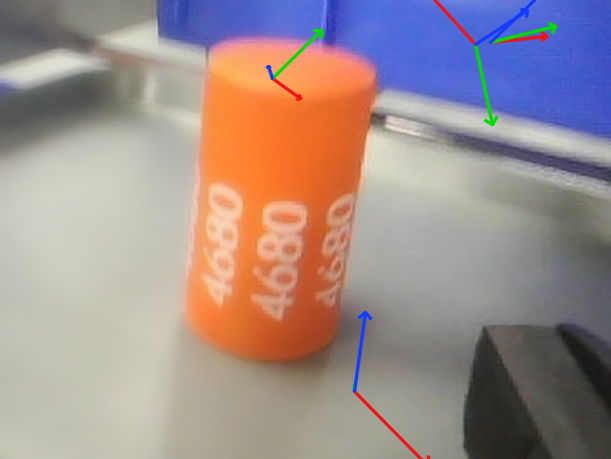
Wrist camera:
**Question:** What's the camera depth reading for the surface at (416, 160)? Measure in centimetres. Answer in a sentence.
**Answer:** The surface at (416, 160) sits about 40.8 centimetres away.

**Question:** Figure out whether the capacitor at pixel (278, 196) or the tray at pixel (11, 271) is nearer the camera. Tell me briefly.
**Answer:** the capacitor

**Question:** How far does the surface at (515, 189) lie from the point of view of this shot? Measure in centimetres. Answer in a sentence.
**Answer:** The surface at (515, 189) sits about 39.7 centimetres away.

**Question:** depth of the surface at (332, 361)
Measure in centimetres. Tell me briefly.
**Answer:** About 27.1 centimetres.

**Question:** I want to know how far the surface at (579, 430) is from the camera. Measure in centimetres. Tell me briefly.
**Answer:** Roughly 9.6 centimetres.

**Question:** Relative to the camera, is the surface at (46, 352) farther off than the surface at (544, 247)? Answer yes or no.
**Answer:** no

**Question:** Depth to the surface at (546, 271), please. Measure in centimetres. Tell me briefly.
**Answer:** 35.3 centimetres from the camera.

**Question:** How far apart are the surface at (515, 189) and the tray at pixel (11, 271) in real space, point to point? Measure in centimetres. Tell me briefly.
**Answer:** About 21.7 centimetres apart.

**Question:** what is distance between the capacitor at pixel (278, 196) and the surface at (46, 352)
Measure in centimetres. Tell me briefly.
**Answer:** roughly 7.9 centimetres

